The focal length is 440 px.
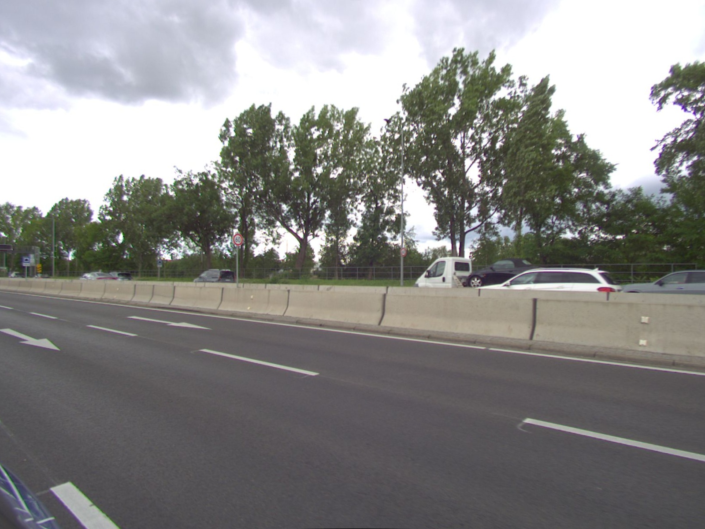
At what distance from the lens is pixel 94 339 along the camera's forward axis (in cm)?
989

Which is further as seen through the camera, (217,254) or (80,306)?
(217,254)

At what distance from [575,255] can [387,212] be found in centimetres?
1698

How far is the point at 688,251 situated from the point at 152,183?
75.7m

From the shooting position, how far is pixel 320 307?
38.7 ft

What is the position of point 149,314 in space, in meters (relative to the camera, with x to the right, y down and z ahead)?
(-6.94, 1.66, 15.11)

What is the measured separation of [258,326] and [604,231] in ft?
112

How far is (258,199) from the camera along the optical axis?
4796cm

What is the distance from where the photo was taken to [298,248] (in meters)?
57.0

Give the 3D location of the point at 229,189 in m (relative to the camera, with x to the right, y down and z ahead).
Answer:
(-14.80, -8.77, 53.18)

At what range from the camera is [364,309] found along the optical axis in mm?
10736

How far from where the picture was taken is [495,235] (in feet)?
131

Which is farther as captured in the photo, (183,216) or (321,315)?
(183,216)

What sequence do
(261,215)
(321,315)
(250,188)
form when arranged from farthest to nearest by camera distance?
(261,215), (250,188), (321,315)

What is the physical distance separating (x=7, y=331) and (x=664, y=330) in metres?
14.6

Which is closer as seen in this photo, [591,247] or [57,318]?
[57,318]

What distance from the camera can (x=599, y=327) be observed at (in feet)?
23.9

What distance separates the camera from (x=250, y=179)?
151 ft

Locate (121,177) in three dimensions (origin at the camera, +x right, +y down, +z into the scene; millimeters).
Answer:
(-38561, -14129, 73962)

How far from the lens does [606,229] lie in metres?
30.1

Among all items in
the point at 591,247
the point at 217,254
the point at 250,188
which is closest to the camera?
the point at 591,247

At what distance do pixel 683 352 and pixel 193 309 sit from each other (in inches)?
555

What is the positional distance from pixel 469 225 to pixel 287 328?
2771 centimetres
